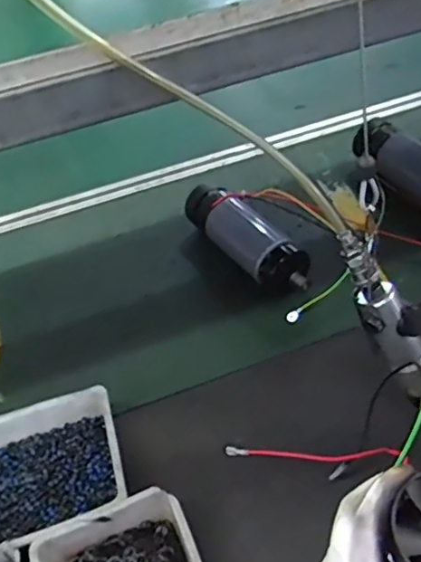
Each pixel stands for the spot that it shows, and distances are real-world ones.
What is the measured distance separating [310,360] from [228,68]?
32.3 centimetres

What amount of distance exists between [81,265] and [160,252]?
0.12m

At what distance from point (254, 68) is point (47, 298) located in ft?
1.79

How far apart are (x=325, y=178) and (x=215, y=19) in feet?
1.90

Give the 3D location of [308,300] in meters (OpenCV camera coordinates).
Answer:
(0.128, 0.026, 0.758)

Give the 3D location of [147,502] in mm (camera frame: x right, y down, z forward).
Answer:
(-63, 223, 598)

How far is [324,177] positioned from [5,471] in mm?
637

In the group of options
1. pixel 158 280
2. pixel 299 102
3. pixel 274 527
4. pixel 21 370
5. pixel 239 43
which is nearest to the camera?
pixel 239 43

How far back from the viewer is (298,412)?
62.9 centimetres

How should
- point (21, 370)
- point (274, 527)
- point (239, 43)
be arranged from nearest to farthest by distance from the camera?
point (239, 43) → point (274, 527) → point (21, 370)

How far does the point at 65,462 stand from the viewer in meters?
0.65

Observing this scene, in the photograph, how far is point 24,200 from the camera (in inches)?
47.02

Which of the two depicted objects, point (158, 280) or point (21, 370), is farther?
point (158, 280)

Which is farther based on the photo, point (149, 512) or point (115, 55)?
point (149, 512)

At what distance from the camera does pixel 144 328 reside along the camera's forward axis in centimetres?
84.0

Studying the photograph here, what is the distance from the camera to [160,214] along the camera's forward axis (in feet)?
3.31

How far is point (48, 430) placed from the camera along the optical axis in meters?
0.68

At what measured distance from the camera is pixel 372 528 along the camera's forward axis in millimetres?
348

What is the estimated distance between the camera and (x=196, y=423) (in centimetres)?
65.2

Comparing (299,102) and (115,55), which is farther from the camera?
(299,102)

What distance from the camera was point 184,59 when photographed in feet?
1.38

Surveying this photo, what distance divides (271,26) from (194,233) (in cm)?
48.1

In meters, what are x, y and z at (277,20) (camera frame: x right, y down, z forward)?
(0.048, -0.188, 0.418)
